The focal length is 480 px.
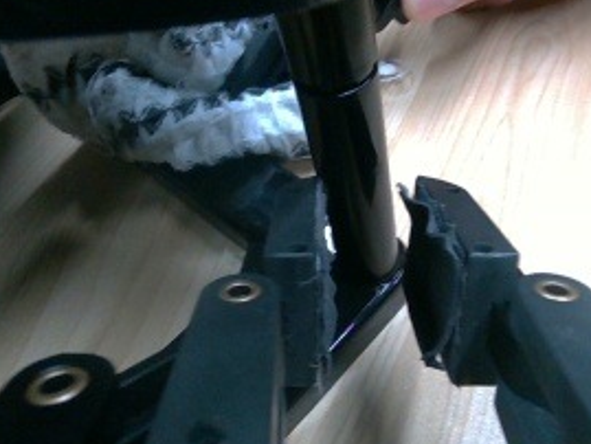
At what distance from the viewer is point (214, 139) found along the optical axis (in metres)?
0.166

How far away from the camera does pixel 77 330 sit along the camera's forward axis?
6.28 inches

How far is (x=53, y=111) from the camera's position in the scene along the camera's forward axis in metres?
0.178

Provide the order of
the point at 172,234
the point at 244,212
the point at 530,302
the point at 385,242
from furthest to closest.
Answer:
the point at 172,234 > the point at 244,212 > the point at 385,242 > the point at 530,302

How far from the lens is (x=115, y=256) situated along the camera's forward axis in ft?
0.577

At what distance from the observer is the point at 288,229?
0.087 metres

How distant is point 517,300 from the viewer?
0.222 feet

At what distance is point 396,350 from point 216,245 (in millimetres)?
72

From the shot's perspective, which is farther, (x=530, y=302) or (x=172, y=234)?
(x=172, y=234)

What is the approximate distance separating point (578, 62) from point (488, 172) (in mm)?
70

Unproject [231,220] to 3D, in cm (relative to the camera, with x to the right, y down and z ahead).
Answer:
(-2.0, 0.0, 15.6)

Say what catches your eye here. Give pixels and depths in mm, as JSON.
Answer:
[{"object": "cloth", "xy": [187, 100], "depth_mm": 166}, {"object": "black post", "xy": [343, 132], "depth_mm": 86}]

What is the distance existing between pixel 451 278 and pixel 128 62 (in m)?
0.137

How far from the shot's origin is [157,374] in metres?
0.067

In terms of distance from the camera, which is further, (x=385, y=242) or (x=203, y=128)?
(x=203, y=128)

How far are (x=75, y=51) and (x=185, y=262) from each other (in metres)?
0.080

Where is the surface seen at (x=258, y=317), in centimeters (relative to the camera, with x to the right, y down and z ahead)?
(-0.5, 1.3, 6.7)

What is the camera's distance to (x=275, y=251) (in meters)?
0.080
